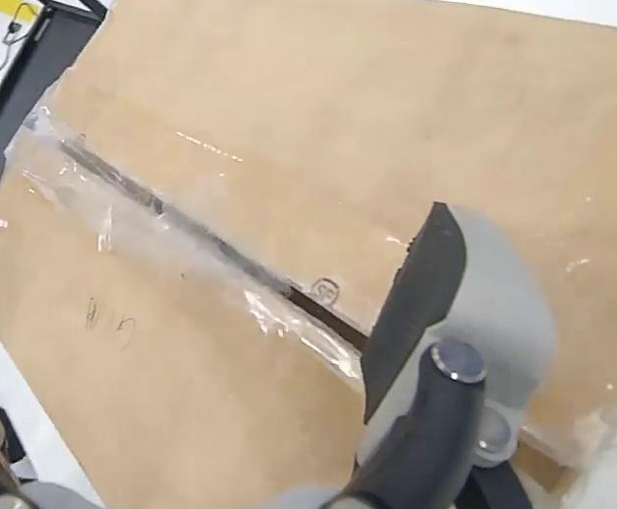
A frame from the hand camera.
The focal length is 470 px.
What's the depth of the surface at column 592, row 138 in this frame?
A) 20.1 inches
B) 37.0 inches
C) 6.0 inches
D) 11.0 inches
C
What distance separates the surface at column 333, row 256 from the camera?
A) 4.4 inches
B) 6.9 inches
B
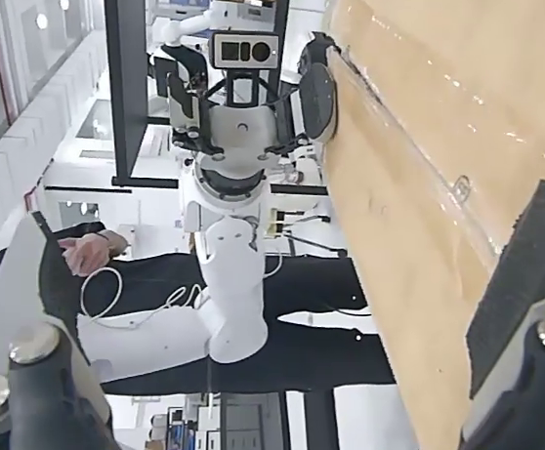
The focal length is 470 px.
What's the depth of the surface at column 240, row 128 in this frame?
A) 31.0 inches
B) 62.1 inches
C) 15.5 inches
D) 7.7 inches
C
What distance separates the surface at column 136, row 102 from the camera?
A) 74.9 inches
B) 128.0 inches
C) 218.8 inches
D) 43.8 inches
D
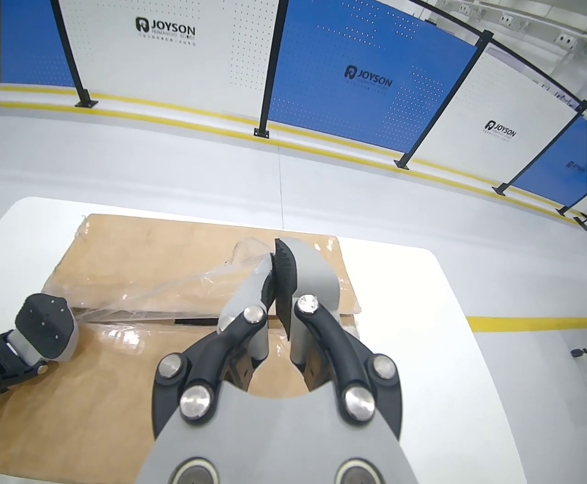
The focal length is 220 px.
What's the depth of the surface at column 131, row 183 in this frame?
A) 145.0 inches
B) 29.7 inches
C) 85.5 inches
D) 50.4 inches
D
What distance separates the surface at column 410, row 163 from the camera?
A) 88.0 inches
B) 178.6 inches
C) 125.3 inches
A
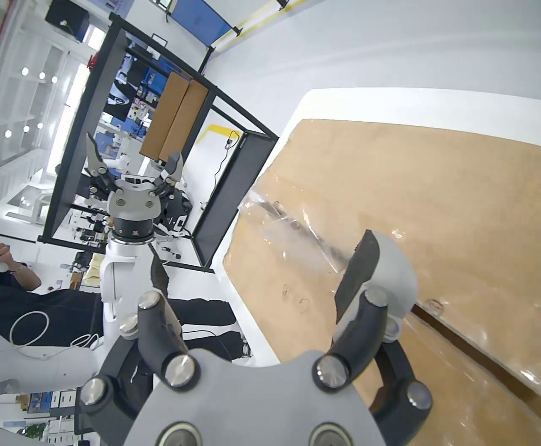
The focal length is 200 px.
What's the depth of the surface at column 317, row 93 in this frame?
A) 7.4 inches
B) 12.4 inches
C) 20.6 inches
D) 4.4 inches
C
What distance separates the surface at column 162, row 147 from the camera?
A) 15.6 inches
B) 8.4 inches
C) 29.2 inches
C
